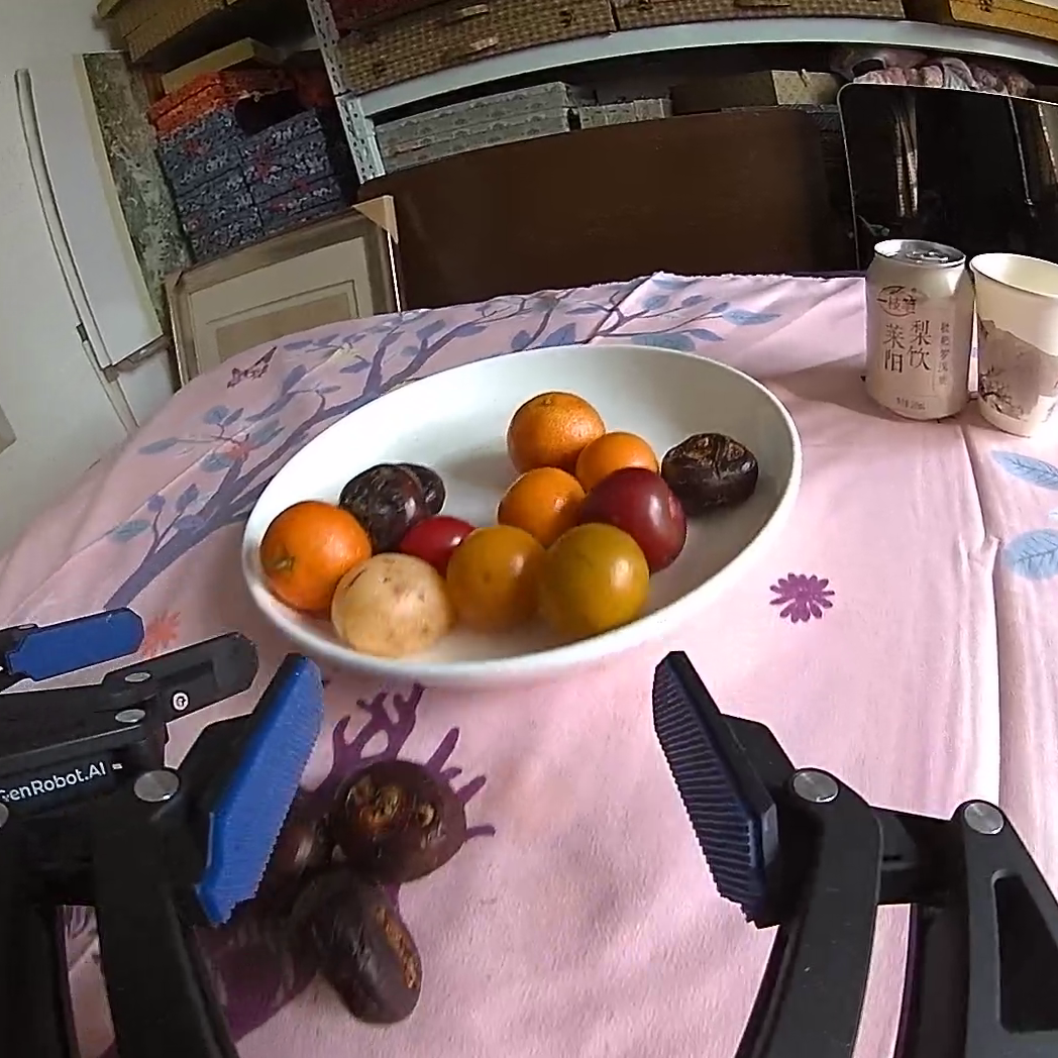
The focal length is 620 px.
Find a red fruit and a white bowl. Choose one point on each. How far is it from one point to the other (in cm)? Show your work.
Red fruit: at (634, 502), depth ≈ 21.3 cm
White bowl: at (448, 420), depth ≈ 37.0 cm
Gap in the image plane ≈ 9.0 cm
Depth gap = 37.0 - 21.3 = 15.7 cm
Distance = √(gap in the image plane² + depth gap²) = √(9.0² + 15.7²) = 18.1 cm
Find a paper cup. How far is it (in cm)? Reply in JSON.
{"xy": [1021, 393], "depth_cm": 22.8}
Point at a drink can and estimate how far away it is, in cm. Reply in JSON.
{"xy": [920, 292], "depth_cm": 24.2}
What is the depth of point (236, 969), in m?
0.139
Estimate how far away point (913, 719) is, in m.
0.155
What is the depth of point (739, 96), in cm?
89.3
